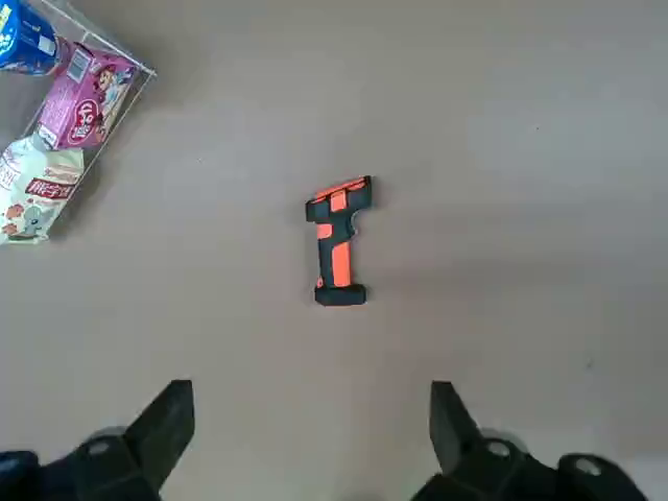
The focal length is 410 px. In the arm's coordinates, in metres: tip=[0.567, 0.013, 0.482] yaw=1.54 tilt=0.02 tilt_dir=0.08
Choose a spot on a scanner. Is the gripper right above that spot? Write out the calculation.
Scanner: at (336, 240)
Spot straight below the gripper: (334, 245)
Gap right in the picture ≈ 0.003 m
Gap up in the picture ≈ 0.008 m
Picture right, in the arm's axes = (cos(yaw), sin(yaw)) = (cos(1.54), sin(1.54)) = (0.031, 1.000)
Picture up, in the arm's axes = (-sin(yaw), cos(yaw)) = (-1.000, 0.031)
Move = gap right × picture right + gap up × picture up = 0.003 × (0.031, 1.000) + 0.008 × (-1.000, 0.031) = (-0.008, 0.003) m
New position = tip + move = (0.567, 0.013) + (-0.008, 0.003) = (0.559, 0.016) m
Length of the move = √((-0.008)² + 0.003²) = 0.009 m
Lined up (within 0.02 m)? 0.009 < 0.02, so yes
